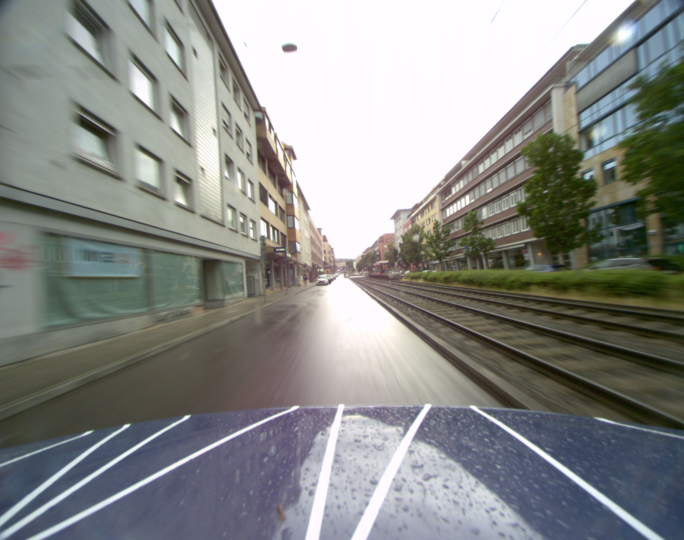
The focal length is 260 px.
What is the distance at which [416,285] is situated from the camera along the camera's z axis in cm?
2447

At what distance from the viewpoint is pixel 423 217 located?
6377 centimetres

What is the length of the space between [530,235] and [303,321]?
95.1ft

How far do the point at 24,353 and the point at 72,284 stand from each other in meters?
1.62

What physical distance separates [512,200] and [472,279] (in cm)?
1958

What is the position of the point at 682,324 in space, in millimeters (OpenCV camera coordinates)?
(7394, 1197, 5545)

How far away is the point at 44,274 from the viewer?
17.5 ft

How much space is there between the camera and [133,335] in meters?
7.33

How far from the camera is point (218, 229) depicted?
501 inches

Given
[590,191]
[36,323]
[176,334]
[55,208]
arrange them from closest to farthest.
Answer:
[36,323]
[55,208]
[176,334]
[590,191]

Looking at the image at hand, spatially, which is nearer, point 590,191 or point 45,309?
point 45,309

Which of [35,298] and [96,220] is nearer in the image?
[35,298]

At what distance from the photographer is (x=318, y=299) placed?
55.0ft

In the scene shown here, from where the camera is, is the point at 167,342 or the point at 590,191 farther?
the point at 590,191

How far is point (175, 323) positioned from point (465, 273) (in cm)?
1769

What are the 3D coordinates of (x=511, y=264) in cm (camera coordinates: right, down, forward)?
(2087, -67, 3160)

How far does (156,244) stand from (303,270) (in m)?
31.9

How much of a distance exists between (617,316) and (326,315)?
8734mm

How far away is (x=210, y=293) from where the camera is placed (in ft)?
43.4

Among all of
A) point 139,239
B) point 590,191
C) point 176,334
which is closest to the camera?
point 176,334

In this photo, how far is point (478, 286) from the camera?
54.2 ft

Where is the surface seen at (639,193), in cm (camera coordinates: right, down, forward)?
(1653, -422, 1439)

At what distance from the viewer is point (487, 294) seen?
1296cm
